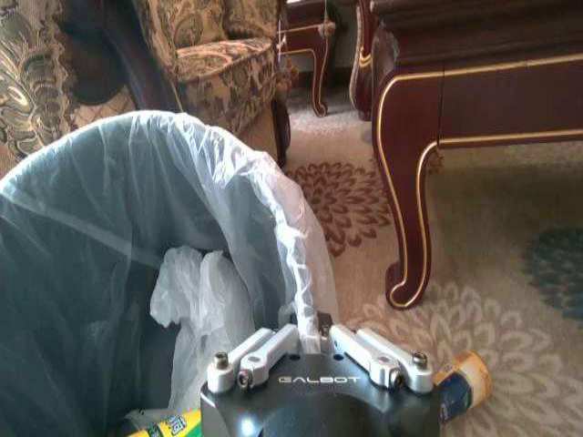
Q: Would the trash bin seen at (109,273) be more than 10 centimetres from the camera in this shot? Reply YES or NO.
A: YES.
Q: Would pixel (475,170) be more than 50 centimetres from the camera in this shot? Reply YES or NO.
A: YES.
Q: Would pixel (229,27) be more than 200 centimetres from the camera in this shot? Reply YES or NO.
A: NO.
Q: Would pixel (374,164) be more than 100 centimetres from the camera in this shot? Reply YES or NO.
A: YES.
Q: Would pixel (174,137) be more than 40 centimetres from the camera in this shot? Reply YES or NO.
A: NO.
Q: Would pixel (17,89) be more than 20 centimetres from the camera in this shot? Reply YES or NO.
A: YES.
